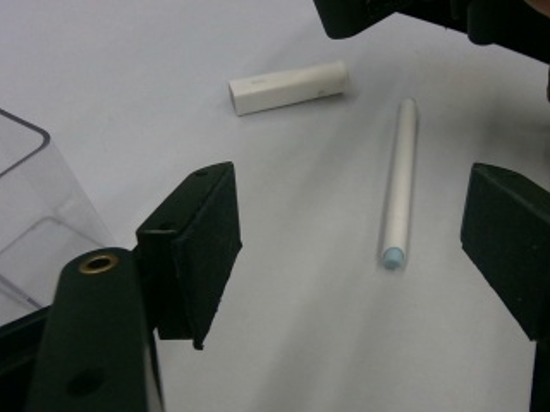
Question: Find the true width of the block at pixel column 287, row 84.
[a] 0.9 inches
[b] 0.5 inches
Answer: [a] 0.9 inches

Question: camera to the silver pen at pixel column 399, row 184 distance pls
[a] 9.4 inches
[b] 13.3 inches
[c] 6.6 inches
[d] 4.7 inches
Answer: [a] 9.4 inches

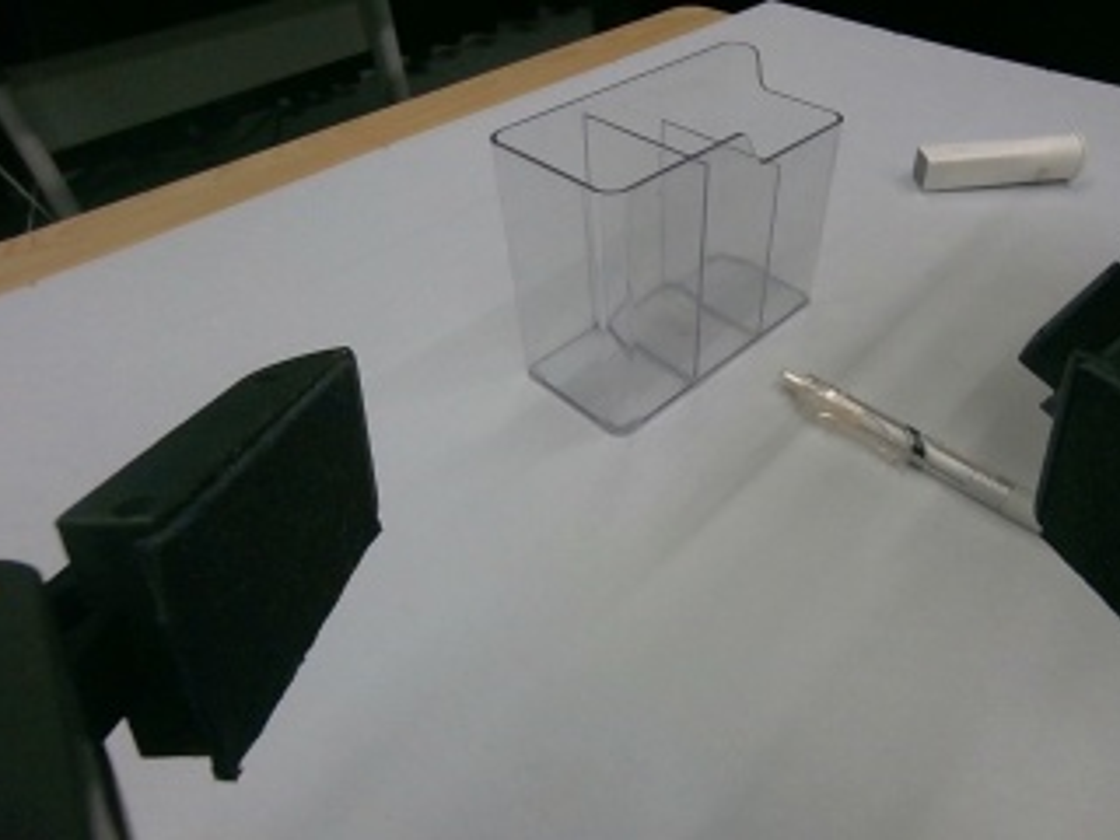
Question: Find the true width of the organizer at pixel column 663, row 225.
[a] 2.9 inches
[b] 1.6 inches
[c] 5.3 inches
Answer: [c] 5.3 inches

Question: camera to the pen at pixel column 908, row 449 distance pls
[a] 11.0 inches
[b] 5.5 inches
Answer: [a] 11.0 inches

